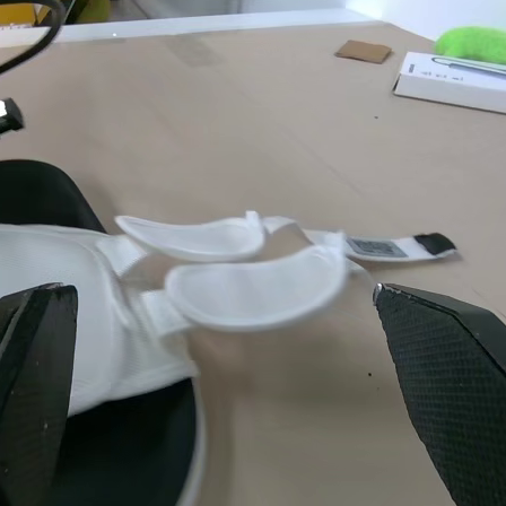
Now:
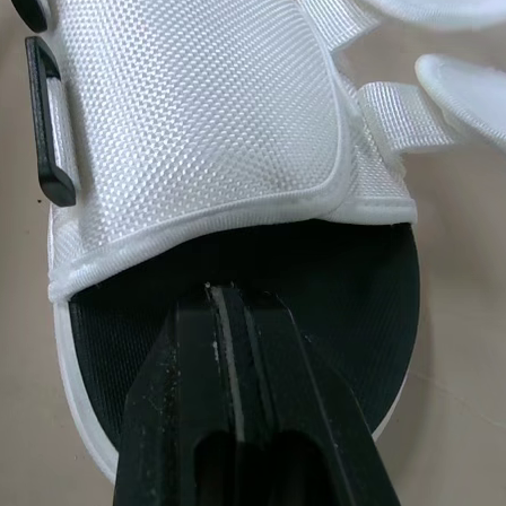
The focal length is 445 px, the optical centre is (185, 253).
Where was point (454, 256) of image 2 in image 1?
[257, 379]
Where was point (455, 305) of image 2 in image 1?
[259, 417]
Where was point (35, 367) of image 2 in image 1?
out of view
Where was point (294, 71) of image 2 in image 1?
[93, 302]
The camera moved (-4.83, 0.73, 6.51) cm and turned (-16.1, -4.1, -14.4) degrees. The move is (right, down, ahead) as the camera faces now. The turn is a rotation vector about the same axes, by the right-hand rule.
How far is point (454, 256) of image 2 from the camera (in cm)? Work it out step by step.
In image 1: (257, 379)
Lens distortion: small
Corrected for the turn = (257, 379) rotated by (16.1, 4.1, 14.4) degrees = (269, 270)
Shift in x = 269 - 454 = -185 px
Pixels from centre = 269 - 185 = 84 px
Depth = (focal length * move right - pixels from centre * move ahead) / shift = (445 * (-4.83) - 84 * 6.51) / (-185) = (-2149.35 - 546.84) / (-185) = -2696.19 / (-185) = 14.6 cm
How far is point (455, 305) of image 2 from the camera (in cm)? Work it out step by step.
In image 1: (259, 417)
Lens distortion: small
Corrected for the turn = (259, 417) rotated by (16.1, 4.1, 14.4) degrees = (260, 303)
Shift in x = 260 - 455 = -195 px
Pixels from centre = 260 - 185 = 75 px
Depth = (focal length * move right - pixels from centre * move ahead) / shift = (445 * (-4.83) - 75 * 6.51) / (-195) = (-2149.35 - 488.25) / (-195) = -2637.6 / (-195) = 13.5 cm
